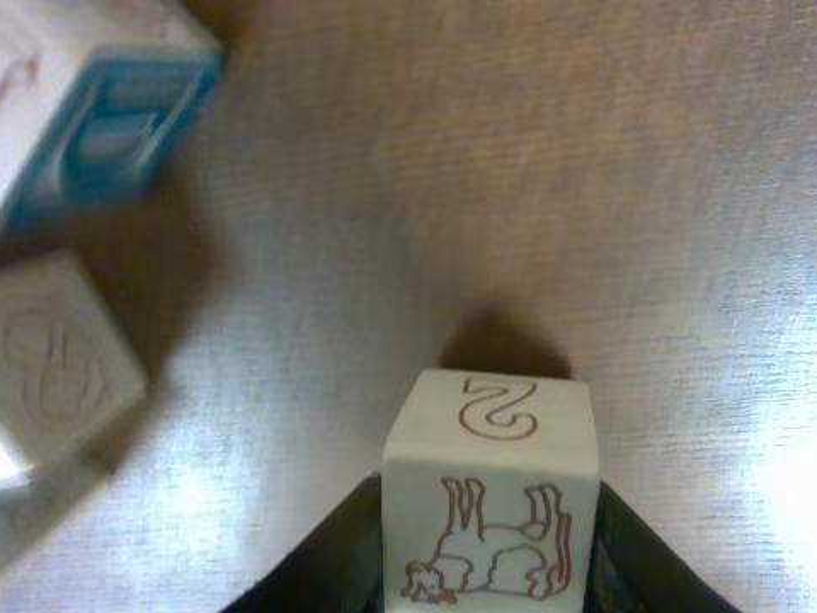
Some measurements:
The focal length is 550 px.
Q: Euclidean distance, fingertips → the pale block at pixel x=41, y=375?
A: 78 mm
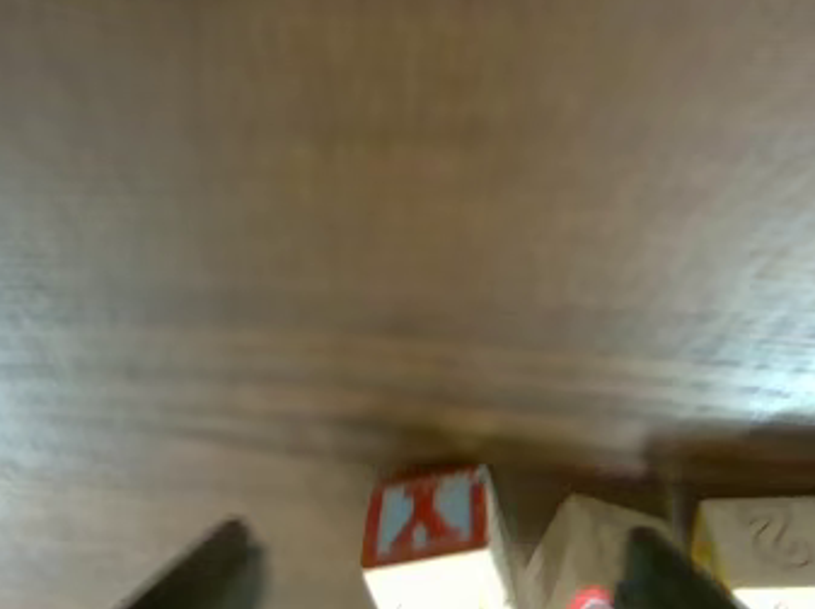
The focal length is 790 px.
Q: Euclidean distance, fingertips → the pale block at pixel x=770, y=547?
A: 119 mm
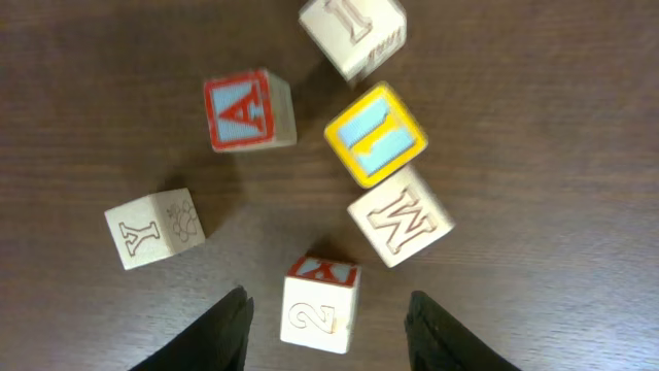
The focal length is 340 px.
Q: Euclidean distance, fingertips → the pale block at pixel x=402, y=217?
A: 52 mm
